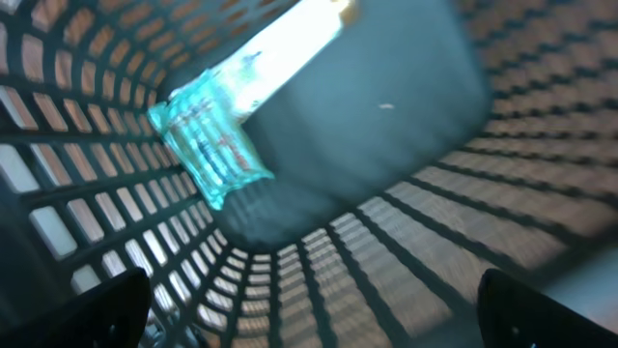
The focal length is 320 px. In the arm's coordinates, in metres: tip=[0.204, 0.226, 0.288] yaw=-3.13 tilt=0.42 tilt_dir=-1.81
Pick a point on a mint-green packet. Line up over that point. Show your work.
Mint-green packet: pixel (205, 136)
Spot straight below the gripper: (282, 192)
Offset right in the image ≈ -0.079 m
Offset up in the image ≈ 0.061 m
Image right, in the arm's axes = (cos(yaw), sin(yaw)) = (cos(-3.13), sin(-3.13)) = (-1.000, -0.012)
Image up, in the arm's axes = (-sin(yaw), cos(yaw)) = (0.012, -1.000)
Move = offset right · image right + offset up · image up = -0.079 · (-1.000, -0.012) + 0.061 · (0.012, -1.000) = (0.080, -0.060) m
Target = tip + move = (0.204, 0.226) + (0.080, -0.060) = (0.284, 0.166) m
Distance to move = √(0.080² + (-0.060)²) = 0.100 m
Lined up to begin with (within 0.02 m)? 0.100 ≥ 0.02, so no
